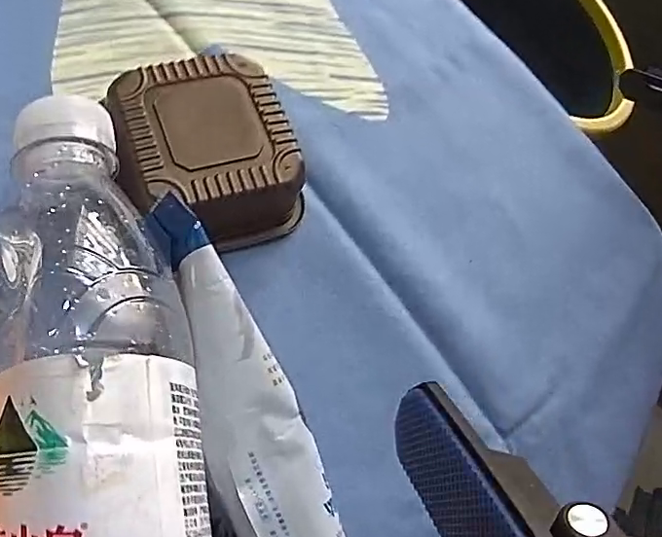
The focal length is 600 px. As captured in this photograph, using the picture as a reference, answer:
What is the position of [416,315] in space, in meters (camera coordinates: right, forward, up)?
(0.033, 0.228, -0.018)

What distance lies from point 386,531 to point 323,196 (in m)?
0.126

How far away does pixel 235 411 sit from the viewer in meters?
0.165

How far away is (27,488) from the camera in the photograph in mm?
107

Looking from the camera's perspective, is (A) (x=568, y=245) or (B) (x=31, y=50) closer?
(B) (x=31, y=50)

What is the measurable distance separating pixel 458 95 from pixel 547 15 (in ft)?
1.031

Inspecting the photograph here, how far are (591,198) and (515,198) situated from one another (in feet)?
0.190

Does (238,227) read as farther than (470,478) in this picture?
Yes

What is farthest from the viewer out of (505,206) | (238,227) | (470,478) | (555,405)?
(505,206)

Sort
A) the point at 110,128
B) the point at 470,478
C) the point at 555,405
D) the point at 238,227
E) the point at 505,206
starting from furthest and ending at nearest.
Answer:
1. the point at 505,206
2. the point at 555,405
3. the point at 238,227
4. the point at 110,128
5. the point at 470,478

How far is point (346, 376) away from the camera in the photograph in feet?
0.686

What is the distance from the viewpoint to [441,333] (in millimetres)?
230

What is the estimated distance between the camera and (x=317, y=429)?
199mm

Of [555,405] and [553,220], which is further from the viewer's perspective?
[553,220]

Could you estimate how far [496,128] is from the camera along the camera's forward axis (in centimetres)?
28.3

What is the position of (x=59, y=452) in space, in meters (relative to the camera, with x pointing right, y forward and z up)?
(-0.053, 0.109, -0.039)

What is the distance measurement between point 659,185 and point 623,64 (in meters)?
0.554

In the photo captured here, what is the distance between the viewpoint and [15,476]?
4.30 inches

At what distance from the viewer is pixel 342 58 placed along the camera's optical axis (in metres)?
0.261

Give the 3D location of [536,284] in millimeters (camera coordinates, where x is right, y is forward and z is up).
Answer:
(94, 259, -8)

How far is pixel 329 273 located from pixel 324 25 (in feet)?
0.402

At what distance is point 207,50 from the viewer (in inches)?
9.17

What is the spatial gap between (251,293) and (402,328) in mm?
59
